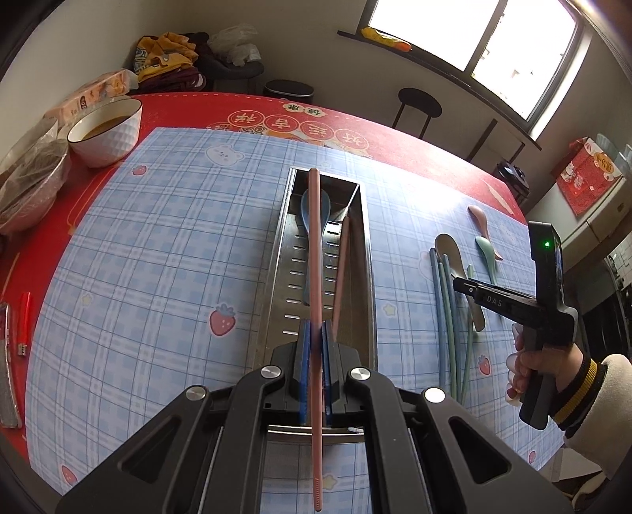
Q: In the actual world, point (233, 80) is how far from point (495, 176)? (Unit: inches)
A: 58.8 in
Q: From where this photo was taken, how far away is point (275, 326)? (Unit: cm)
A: Somewhere near 21.5 cm.
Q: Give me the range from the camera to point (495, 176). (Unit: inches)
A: Roughly 41.8 in.
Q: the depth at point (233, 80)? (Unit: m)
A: I'd say 0.869 m.
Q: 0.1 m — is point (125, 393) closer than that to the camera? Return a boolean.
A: False
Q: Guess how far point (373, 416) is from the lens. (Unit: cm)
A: 5.8 cm or so.
